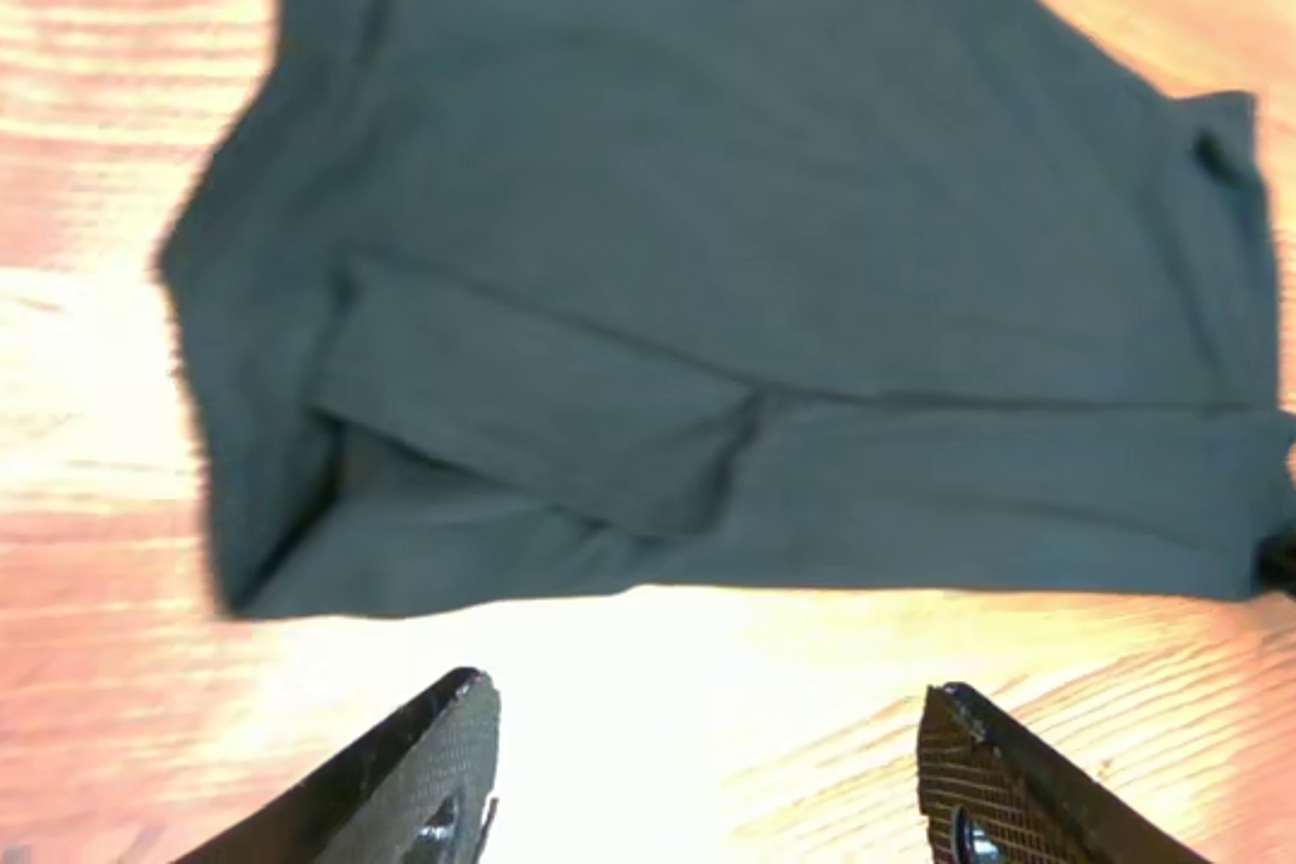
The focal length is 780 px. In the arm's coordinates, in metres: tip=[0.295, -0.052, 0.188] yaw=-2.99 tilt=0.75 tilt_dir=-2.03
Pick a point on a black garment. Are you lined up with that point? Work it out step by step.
Black garment: at (716, 291)
Spot straight below the gripper: (442, 596)
Error right in the image ~ 0.105 m
Error up in the image ~ 0.126 m
Image right, in the arm's axes = (cos(yaw), sin(yaw)) = (cos(-2.99), sin(-2.99)) = (-0.989, -0.151)
Image up, in the arm's axes = (-sin(yaw), cos(yaw)) = (0.151, -0.989)
Move = error right * image right + error up * image up = 0.105 * (-0.989, -0.151) + 0.126 * (0.151, -0.989) = (-0.085, -0.140) m
Target = tip + move = (0.295, -0.052) + (-0.085, -0.140) = (0.210, -0.192) m
Distance to move = sqrt((-0.085)**2 + (-0.140)**2) = 0.164 m
Lined up (within 0.02 m)? 0.164 >= 0.02, so no
